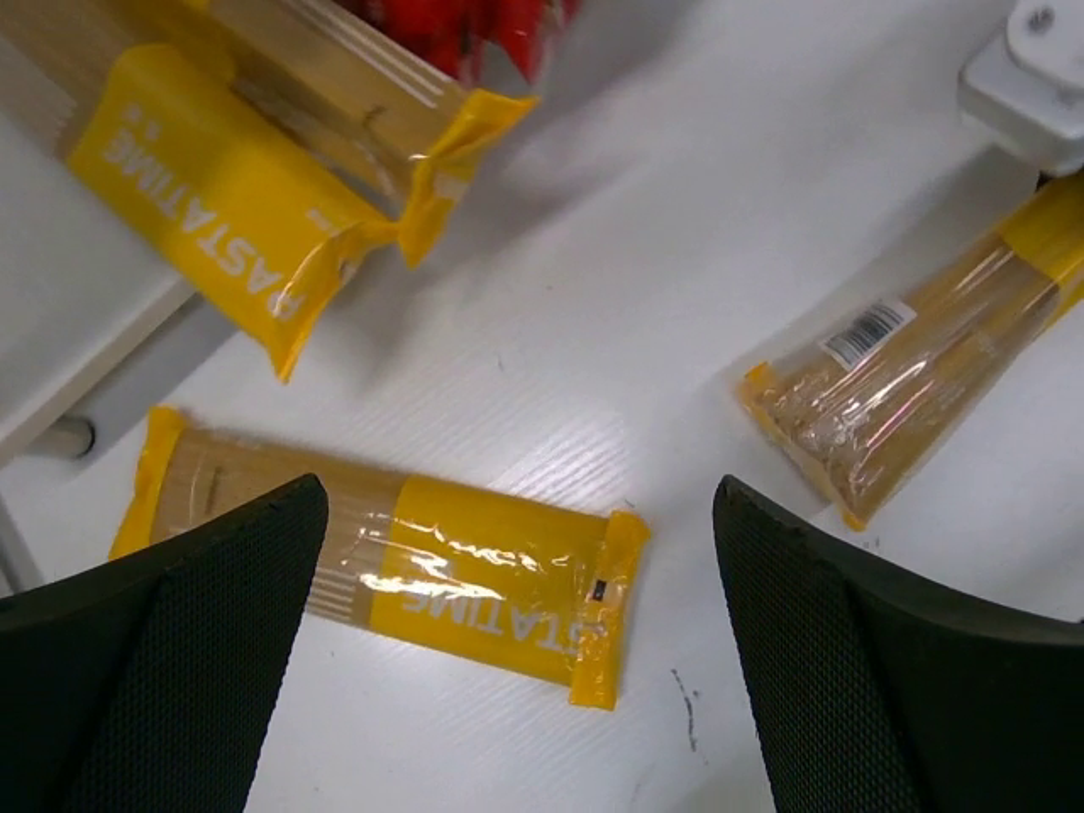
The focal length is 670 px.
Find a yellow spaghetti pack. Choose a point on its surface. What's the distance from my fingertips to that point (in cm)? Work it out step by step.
Where the fingertips would meet: pixel (514, 487), depth ≈ 14.9 cm
Yellow spaghetti pack: pixel (510, 583), depth ≈ 32.4 cm
Forward = object depth − fingertip depth = 32.4 − 14.9 = 17.5 cm
Right of the fingertips ≈ -0.9 cm
Down from the fingertips ≈ 6.6 cm
Straight-line distance = √(forward² + right² + down²) = √(17.5² + (-0.9)² + 6.6²) = 18.7 cm
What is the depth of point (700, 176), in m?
0.366
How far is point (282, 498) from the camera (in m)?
0.128
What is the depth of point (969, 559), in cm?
32.4
